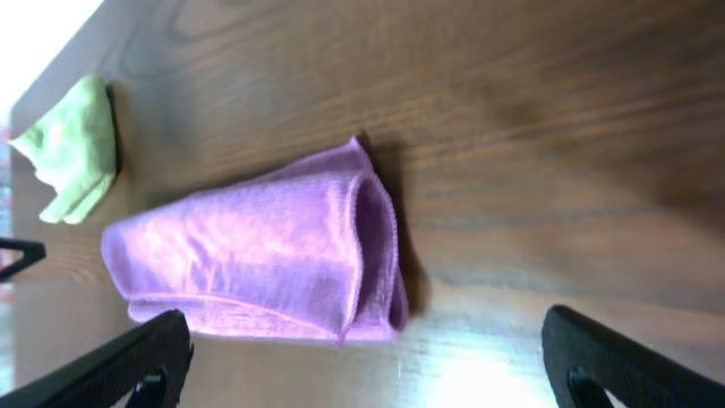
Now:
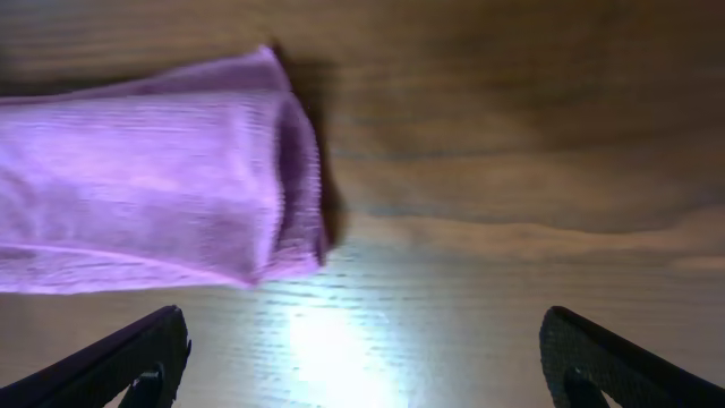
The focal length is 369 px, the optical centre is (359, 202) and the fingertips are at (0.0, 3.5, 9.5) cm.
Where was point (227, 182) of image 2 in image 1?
[325, 245]
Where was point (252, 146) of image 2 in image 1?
[339, 213]
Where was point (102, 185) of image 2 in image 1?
[248, 250]
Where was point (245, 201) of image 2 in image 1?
[338, 261]
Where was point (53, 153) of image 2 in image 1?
[220, 227]
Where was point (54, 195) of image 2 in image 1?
[221, 258]
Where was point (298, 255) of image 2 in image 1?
[377, 317]
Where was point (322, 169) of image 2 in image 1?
[400, 240]
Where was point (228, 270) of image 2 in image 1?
[324, 323]
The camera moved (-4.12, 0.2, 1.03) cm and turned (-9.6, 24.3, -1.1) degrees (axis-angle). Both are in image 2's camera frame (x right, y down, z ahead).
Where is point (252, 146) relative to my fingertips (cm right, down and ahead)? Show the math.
Match in image 1: (339, 213)
Lens distortion: small
With the camera's turn undone = (339, 213) rotated by (9.6, -24.3, 1.1) degrees = (167, 145)
Parallax in x = 167 - 252 = -85 px
Pixels from centre = 167 - 359 = -192 px
Depth = (focal length · move right - pixels from centre · move ahead) / parallax = (369 · (-4.12) - (-192) · 1.03) / (-85) = (-1520.28 - (-197.76)) / (-85) = -1322.52 / (-85) = 15.6 cm
Right of the camera = (x - centre x) · depth / focal length = (252 - 359) · 15.6 / 369 = -4.5 cm
Down from the camera = (y - centre y) · depth / focal length = (146 - 202) · 15.6 / 369 = -2.4 cm
Offset = (right, down, depth) - fingertips = (-4.5, -2.4, 15.6) - (0.0, 3.5, 9.5) = (-4.5, -5.9, 6.1) cm
Between the fingers? no
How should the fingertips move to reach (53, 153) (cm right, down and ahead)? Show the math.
Match in image 1: (220, 227)
Lens distortion: small
With the camera's turn undone = (220, 227) rotated by (9.6, -24.3, 1.1) degrees = (-11, 157)
Parallax in x = -11 - 53 = -64 px
Pixels from centre = -11 - 359 = -370 px
Depth = (focal length · move right - pixels from centre · move ahead) / parallax = (369 · (-4.12) - (-370) · 1.03) / (-64) = (-1520.28 - (-381.1)) / (-64) = -1139.18 / (-64) = 17.8 cm
Right of the camera = (x - centre x) · depth / focal length = (53 - 359) · 17.8 / 369 = -14.8 cm
Down from the camera = (y - centre y) · depth / focal length = (153 - 202) · 17.8 / 369 = -2.4 cm
Offset = (right, down, depth) - fingertips = (-14.8, -2.4, 17.8) - (0.0, 3.5, 9.5) = (-14.8, -5.9, 8.3) cm
Between the fingers? no
